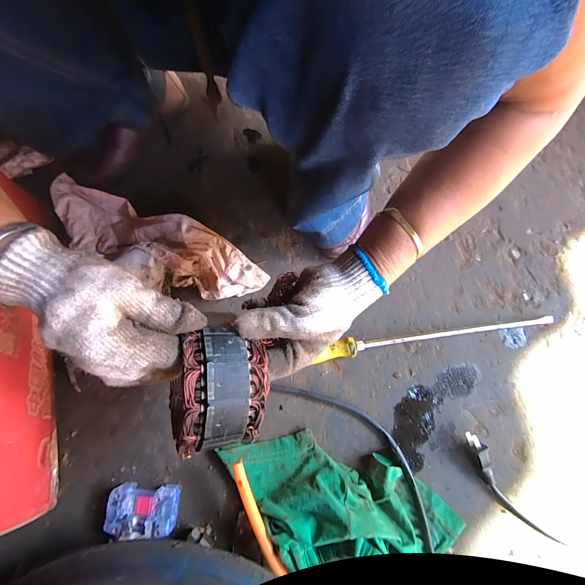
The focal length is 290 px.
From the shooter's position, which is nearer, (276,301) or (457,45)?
(457,45)

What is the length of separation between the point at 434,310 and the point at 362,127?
366 mm

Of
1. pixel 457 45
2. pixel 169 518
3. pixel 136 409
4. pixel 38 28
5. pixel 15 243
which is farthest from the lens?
pixel 136 409

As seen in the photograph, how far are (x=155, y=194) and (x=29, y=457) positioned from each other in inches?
15.60

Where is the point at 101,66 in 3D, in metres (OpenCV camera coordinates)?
(-0.233, -0.276, 0.360)

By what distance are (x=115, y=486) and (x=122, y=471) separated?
0.055 ft

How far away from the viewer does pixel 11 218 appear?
0.208 metres

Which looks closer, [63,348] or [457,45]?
[457,45]

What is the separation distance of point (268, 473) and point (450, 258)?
0.403 meters

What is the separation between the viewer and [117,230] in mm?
445

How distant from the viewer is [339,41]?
10.5 centimetres

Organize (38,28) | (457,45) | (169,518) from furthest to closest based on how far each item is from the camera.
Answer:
(169,518), (38,28), (457,45)

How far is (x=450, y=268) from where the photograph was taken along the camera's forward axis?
1.500 feet

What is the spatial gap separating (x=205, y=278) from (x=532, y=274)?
49.4 centimetres

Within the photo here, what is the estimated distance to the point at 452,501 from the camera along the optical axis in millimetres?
357

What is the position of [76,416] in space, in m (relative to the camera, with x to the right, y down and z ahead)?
(-0.283, 0.162, 0.386)

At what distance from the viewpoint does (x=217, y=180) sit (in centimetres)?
50.1

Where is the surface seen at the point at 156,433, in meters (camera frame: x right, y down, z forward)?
(-0.176, 0.183, 0.381)

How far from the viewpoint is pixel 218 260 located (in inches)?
16.72

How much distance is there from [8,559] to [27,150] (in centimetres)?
57.2

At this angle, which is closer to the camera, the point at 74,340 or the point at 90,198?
the point at 74,340

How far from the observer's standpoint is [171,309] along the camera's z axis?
0.766ft

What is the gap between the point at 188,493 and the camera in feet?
1.191
